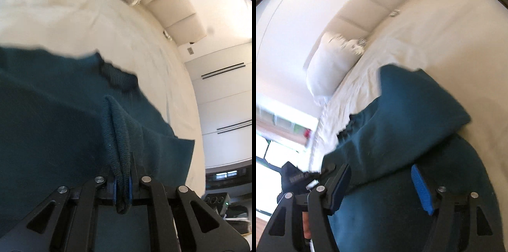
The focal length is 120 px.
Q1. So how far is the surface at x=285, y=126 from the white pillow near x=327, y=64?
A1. I'd say 192.7cm.

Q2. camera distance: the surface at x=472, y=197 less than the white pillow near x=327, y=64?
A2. yes

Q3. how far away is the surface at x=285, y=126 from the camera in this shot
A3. It's 191.4cm away.

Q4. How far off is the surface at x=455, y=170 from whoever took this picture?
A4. It's 9.4cm away.

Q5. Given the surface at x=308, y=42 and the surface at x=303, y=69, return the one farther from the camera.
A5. The farther one is the surface at x=303, y=69.

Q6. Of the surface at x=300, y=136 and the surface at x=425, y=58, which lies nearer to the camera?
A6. The surface at x=425, y=58 is nearer the lens.

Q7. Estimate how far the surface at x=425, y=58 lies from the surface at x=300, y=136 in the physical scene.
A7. roughly 261.6cm

